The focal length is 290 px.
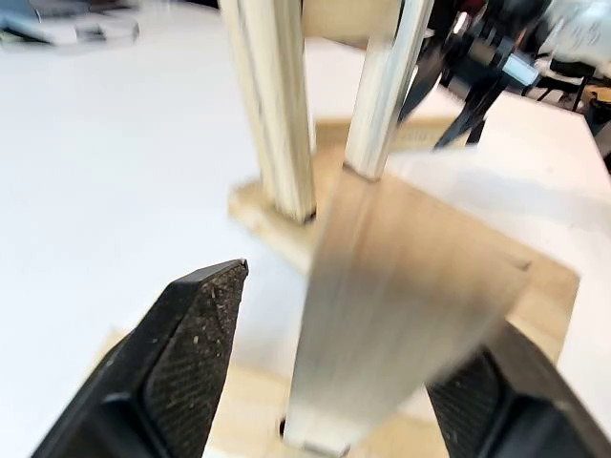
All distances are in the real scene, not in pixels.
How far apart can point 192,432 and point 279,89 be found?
146mm

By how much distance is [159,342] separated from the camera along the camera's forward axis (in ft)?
0.187

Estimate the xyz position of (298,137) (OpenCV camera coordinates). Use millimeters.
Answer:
(-8, -64, 169)

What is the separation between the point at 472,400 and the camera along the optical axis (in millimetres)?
63

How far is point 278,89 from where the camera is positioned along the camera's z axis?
14.5 centimetres

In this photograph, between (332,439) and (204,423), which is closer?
(204,423)

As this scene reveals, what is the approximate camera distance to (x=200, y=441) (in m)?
0.068

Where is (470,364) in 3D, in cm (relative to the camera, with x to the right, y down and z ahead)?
(3.4, 2.5, 6.2)

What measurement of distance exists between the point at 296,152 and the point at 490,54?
0.577ft

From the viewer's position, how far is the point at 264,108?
15.7 cm

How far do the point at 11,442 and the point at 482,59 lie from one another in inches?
14.62

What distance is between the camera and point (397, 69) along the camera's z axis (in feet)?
0.610

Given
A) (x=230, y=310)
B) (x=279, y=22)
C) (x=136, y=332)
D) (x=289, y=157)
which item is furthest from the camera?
(x=289, y=157)

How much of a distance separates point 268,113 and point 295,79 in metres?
0.023

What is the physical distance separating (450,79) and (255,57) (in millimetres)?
185

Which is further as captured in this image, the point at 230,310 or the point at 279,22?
the point at 279,22

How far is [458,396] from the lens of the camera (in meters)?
0.065

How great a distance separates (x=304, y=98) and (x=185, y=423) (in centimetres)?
15.3

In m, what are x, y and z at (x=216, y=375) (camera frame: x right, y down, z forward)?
(-0.025, 0.034, 0.076)

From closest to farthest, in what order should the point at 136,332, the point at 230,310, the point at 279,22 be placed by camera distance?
1. the point at 136,332
2. the point at 230,310
3. the point at 279,22

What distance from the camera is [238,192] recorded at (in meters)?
0.224

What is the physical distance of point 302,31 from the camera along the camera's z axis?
0.447 feet

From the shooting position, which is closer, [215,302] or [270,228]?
[215,302]
